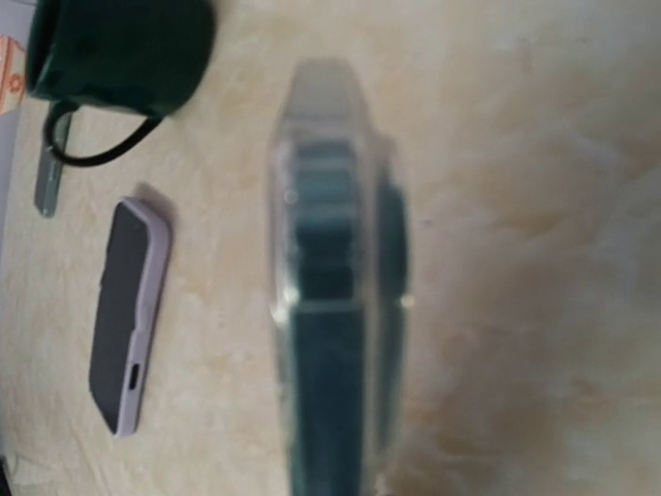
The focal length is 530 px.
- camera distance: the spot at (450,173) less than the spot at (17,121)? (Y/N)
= Y
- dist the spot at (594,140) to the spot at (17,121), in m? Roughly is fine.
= 0.86
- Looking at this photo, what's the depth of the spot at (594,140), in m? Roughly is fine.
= 0.13
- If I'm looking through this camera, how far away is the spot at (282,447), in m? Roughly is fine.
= 0.21
